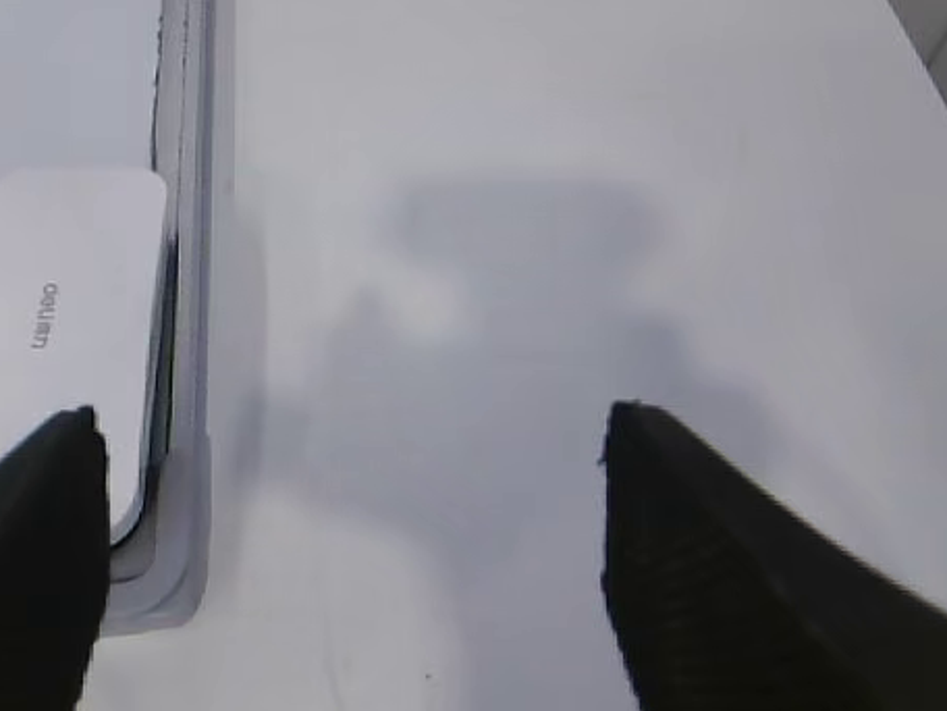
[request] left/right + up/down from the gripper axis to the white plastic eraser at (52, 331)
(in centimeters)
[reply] left: 8.7 centimetres / down: 7.4 centimetres
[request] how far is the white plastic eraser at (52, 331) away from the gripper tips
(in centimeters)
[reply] 20.6 centimetres
